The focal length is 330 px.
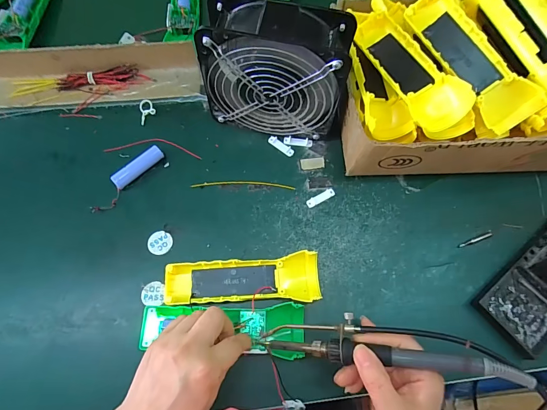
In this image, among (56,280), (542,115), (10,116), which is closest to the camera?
(542,115)

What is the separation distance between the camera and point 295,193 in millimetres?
410

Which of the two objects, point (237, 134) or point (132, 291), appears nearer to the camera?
point (132, 291)

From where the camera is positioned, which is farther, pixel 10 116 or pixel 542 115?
pixel 10 116

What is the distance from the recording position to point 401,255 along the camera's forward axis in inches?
15.24

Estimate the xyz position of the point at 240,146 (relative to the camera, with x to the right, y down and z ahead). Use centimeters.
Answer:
(-4.2, -7.6, 42.8)

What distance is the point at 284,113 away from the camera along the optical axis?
15.16 inches

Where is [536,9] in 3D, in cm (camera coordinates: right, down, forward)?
(25.9, -19.2, 32.5)

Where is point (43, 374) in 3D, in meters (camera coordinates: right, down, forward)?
(-0.232, 0.171, 0.334)

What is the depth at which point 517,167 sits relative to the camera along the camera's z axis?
0.411 meters

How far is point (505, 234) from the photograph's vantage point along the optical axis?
1.313ft

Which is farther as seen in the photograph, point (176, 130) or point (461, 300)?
point (176, 130)

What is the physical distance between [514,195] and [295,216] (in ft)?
0.930

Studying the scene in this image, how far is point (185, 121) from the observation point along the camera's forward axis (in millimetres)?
442

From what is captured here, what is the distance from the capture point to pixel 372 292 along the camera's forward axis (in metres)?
0.370

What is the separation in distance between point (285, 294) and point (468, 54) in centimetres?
31.6

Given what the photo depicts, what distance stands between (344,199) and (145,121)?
27.9 cm

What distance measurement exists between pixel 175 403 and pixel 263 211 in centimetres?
21.8

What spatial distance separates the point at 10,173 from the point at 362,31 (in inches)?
18.29

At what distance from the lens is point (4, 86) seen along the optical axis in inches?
17.33

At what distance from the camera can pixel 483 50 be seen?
33.9 cm

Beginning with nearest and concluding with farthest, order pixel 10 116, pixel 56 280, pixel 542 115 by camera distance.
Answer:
pixel 542 115, pixel 56 280, pixel 10 116

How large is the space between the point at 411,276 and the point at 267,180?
0.203m
